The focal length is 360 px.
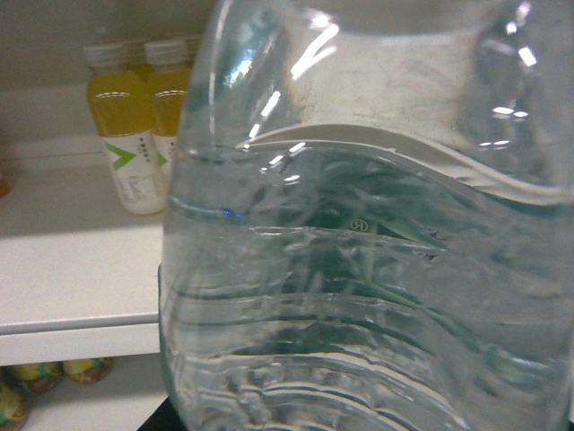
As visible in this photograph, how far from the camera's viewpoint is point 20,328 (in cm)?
29.7

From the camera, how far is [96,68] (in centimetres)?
36.6

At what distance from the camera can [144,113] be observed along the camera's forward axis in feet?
1.24

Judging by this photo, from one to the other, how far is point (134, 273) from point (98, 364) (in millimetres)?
323

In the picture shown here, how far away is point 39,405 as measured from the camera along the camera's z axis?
0.56 metres

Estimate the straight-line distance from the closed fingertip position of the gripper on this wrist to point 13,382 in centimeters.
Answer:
64.6

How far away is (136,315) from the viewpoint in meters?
0.30

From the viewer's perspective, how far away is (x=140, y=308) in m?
0.30

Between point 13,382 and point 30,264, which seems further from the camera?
point 13,382

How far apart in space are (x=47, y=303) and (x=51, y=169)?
34.2 cm

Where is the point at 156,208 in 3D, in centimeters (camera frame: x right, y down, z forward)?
(-16.4, -1.9, 42.9)

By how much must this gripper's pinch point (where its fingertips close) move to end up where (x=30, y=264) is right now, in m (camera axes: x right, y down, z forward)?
(-0.278, 0.018, 0.264)

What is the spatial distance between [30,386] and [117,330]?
400mm

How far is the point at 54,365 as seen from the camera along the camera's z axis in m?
0.57

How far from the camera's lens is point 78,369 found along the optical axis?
550mm

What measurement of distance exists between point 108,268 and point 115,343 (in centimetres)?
8.4

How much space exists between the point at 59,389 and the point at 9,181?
1.111 ft

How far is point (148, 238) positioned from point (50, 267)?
0.10m

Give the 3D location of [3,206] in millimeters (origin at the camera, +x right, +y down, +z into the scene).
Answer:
(-389, -25, 477)

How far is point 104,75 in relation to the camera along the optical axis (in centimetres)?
36.6

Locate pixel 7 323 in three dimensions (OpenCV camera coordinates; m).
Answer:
(-0.239, 0.083, 0.298)
